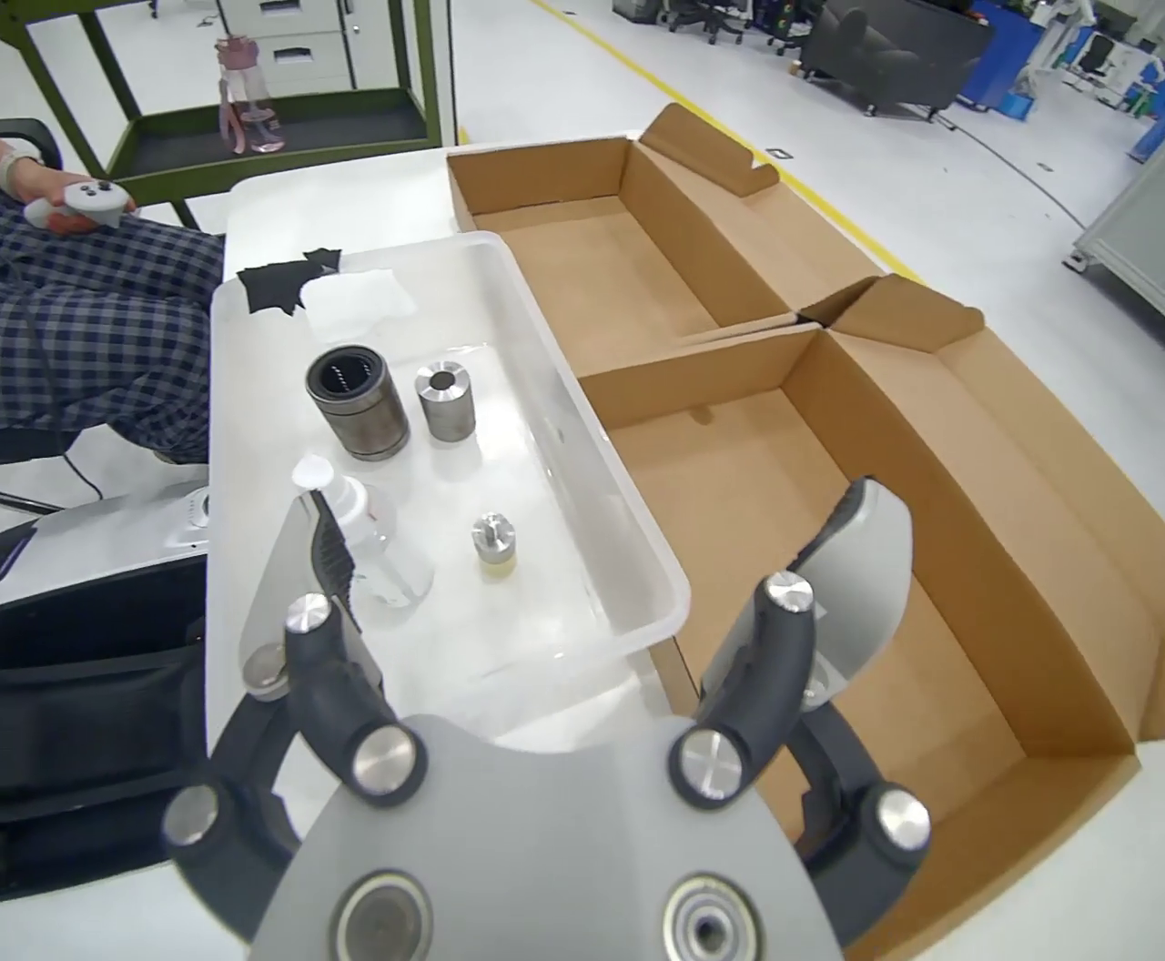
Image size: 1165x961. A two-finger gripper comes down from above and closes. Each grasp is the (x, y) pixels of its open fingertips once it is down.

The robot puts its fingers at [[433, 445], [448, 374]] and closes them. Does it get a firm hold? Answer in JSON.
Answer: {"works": true}

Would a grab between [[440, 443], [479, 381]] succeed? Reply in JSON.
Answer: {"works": true}

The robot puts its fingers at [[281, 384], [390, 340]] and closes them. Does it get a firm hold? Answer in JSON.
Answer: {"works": false, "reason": "misses"}

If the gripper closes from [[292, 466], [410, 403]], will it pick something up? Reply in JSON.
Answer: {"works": false, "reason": "blocked"}

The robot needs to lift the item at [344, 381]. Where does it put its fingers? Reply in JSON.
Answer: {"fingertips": [[308, 421], [409, 380]]}

